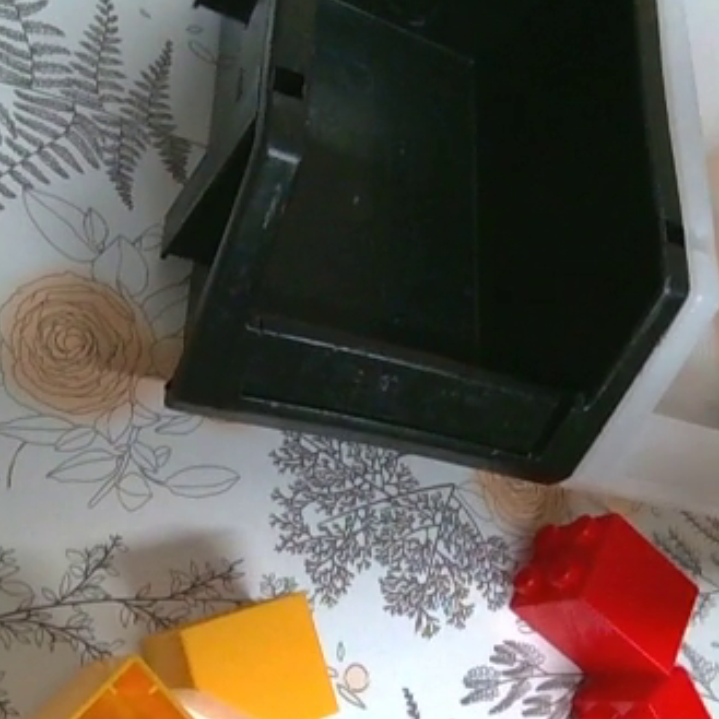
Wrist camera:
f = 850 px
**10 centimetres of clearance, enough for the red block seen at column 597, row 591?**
yes

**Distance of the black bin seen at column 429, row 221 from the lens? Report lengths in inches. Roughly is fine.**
11 inches

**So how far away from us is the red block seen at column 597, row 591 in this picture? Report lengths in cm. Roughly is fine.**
24 centimetres

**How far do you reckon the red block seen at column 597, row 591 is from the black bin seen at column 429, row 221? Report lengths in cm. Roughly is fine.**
13 centimetres

